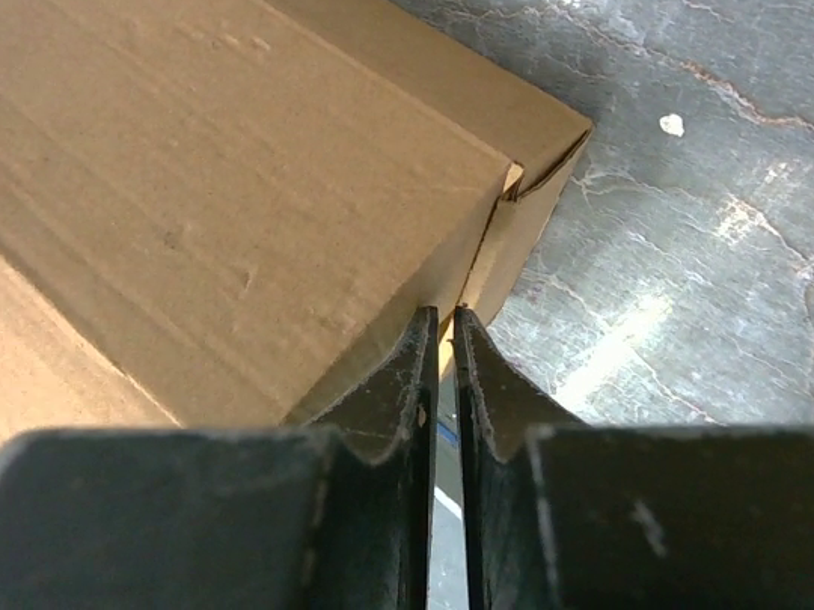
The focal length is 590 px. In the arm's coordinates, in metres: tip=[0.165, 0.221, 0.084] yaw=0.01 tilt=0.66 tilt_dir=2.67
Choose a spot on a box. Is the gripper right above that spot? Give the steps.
Box: at (199, 143)
Going straight down, the gripper lands at: (506, 261)
Error right in the picture ≈ -0.060 m
Error up in the picture ≈ 0.041 m
Picture right, in the arm's axes = (cos(yaw), sin(yaw)) = (cos(0.01), sin(0.01)) = (1.000, 0.010)
Picture up, in the arm's axes = (-sin(yaw), cos(yaw)) = (-0.010, 1.000)
Move = error right × picture right + error up × picture up = -0.060 × (1.000, 0.010) + 0.041 × (-0.010, 1.000) = (-0.060, 0.040) m
New position = tip + move = (0.165, 0.221) + (-0.060, 0.040) = (0.105, 0.261) m
Length of the move = √((-0.060)² + 0.040²) = 0.072 m
Lined up (within 0.02 m)? 0.072 ≥ 0.02, so no
